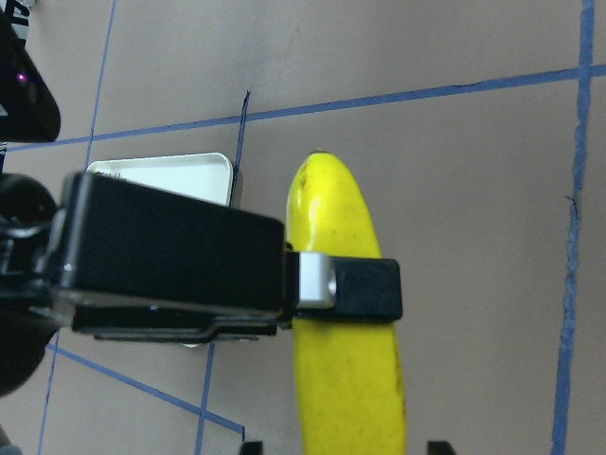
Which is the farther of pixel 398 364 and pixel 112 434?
pixel 112 434

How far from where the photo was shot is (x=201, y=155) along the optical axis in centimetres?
63.0

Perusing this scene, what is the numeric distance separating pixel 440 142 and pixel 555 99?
0.339ft

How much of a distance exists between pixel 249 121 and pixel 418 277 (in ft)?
1.04

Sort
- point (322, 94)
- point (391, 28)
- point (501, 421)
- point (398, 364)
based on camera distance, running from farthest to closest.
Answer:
point (322, 94), point (391, 28), point (501, 421), point (398, 364)

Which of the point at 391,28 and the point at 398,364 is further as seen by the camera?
the point at 391,28

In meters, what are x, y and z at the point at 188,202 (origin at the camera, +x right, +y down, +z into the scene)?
(-0.026, -0.005, 0.099)

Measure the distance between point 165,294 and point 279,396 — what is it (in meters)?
0.45

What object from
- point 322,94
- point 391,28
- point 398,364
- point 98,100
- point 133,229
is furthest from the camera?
point 98,100

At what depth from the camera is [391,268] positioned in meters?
0.14

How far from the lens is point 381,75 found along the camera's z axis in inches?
19.15

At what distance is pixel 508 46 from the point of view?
0.41m

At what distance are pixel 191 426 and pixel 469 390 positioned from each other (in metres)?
0.37

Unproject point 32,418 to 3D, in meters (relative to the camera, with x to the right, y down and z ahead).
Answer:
(-0.509, 0.361, 0.816)

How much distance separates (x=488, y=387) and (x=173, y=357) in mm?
419

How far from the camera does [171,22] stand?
73.7 cm

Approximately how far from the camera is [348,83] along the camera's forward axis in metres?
0.51

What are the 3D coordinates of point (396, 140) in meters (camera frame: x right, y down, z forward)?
(0.098, -0.090, 0.464)

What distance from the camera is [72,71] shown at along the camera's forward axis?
0.93 metres

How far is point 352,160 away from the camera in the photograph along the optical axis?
49.2cm

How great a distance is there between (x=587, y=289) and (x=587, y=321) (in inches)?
0.99

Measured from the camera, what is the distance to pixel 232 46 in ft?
2.09

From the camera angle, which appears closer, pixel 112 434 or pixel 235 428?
pixel 235 428
